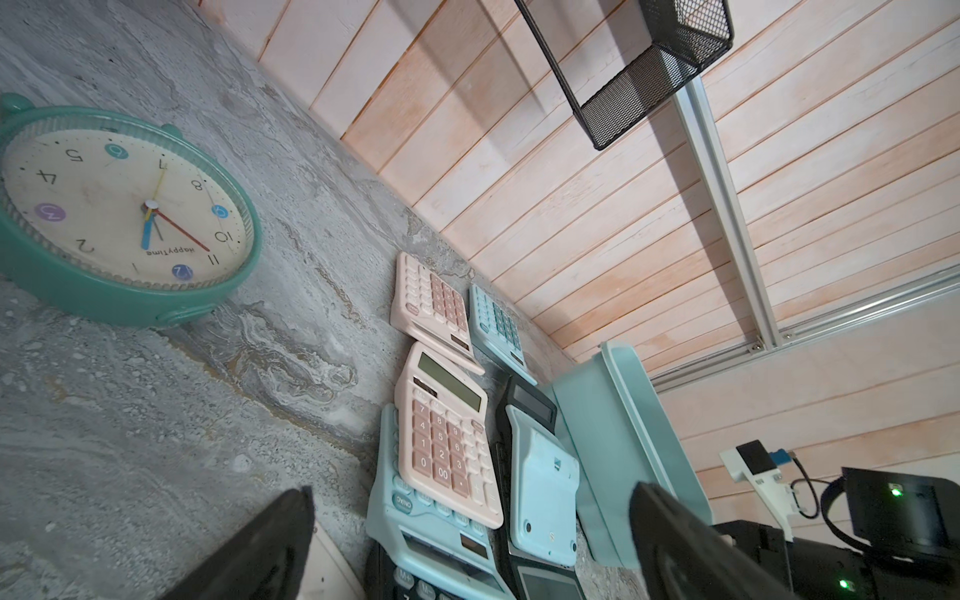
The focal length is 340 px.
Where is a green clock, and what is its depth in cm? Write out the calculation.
Position in the image: (131, 223)
Opposite edges: (102, 321), (140, 120)
Apparent span = √((140 - 102)² + (321 - 120)²) = 205 px
True span ≈ 12.2 cm
Depth = focal length × true span / apparent span = 340 × 12.2 / 205 = 20.2 cm
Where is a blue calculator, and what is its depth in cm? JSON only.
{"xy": [438, 548], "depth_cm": 23.3}
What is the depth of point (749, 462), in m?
0.369
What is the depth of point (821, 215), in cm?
56.6
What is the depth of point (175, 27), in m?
0.317
